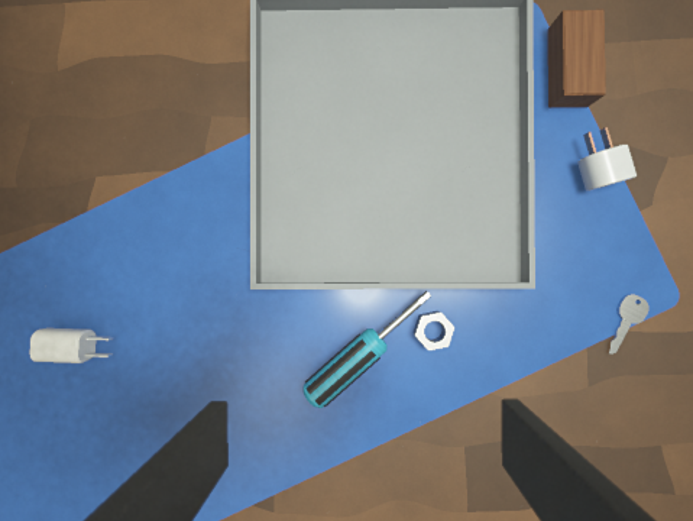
Prompt: The charger @ (605, 162) is how far from the tray @ (392, 139) in cm? Just the number.
Response: 15.2

Prompt: I'd like the distance from the camera to the surface at (169, 319). In cm, please. Just the number.
Response: 29.7

Prompt: Looking at this photo, what's the depth of the surface at (65, 494) in cm? Just the number.
Response: 29.8

Prompt: So how far away from us is the screwdriver @ (353, 361) in this picture in cm? Just the number.
Response: 26.9

Prompt: From the block @ (576, 58), how far is the key @ (628, 317) in cm? Just the number.
Response: 19.6

Prompt: How far do you reckon the screwdriver @ (353, 361) is from the nut @ (440, 337) in cm? Just the number.
Response: 6.9

